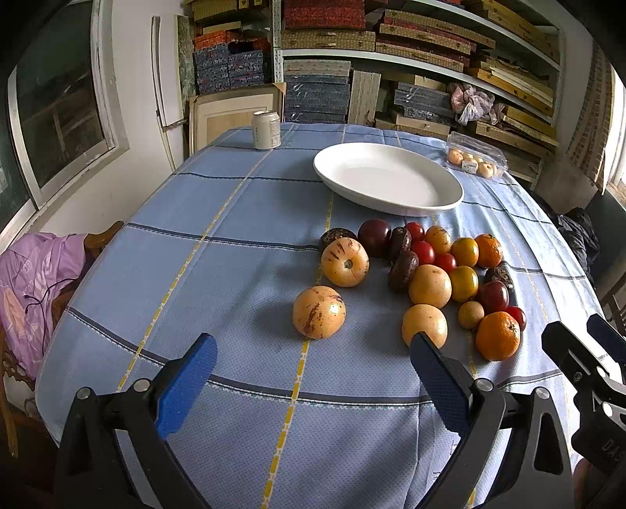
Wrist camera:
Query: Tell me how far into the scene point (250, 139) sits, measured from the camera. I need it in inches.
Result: About 22 inches.
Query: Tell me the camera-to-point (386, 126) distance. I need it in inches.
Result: About 48 inches.
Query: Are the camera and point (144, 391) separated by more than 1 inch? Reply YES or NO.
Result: YES.
